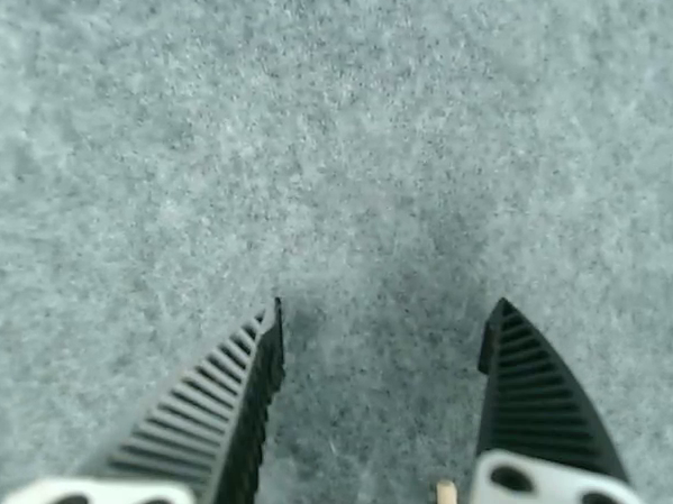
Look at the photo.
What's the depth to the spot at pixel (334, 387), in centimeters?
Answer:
I'd say 14.2 centimeters.
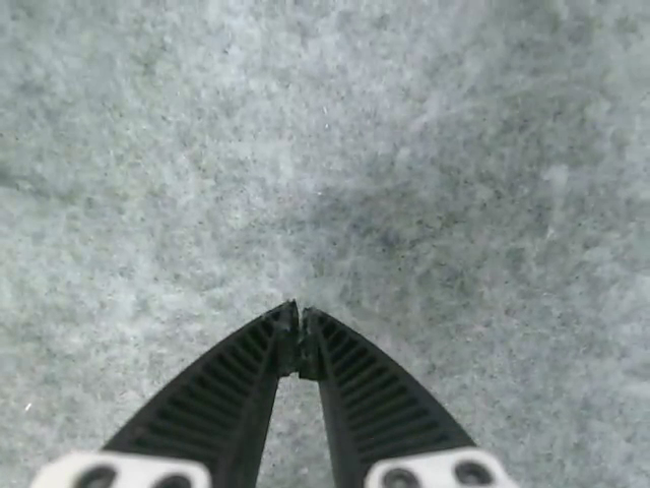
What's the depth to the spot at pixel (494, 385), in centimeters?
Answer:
I'd say 14.4 centimeters.
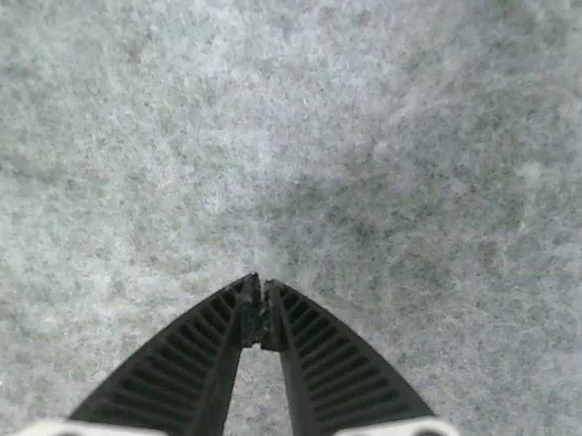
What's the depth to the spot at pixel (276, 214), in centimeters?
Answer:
I'd say 13.8 centimeters.
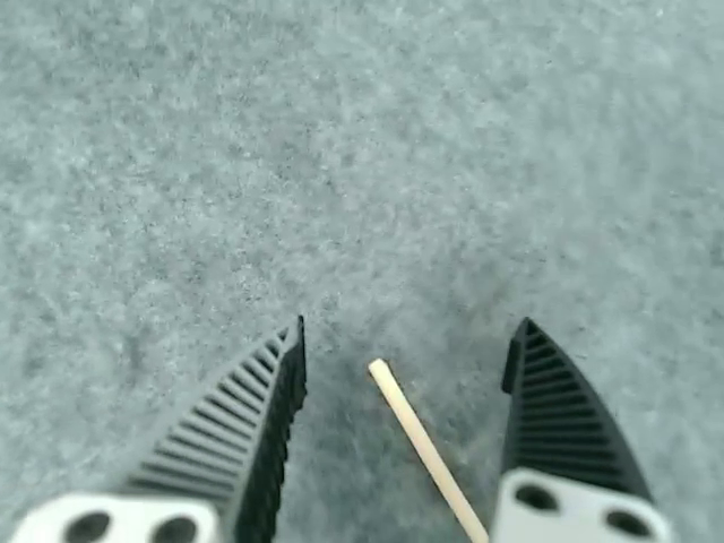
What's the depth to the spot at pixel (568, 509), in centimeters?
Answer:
I'd say 7.0 centimeters.
